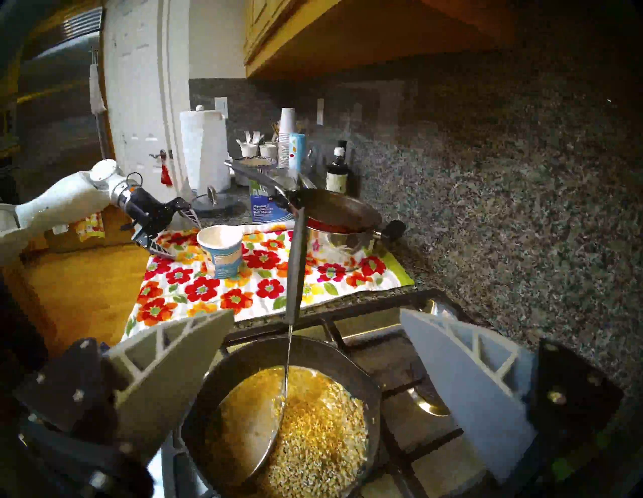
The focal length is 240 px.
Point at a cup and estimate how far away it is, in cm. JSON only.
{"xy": [228, 261], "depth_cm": 47.3}
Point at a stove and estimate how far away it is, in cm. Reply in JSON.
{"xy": [425, 459], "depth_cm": 21.7}
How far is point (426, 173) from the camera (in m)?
0.537
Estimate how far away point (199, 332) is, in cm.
8.2
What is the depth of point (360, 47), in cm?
49.9
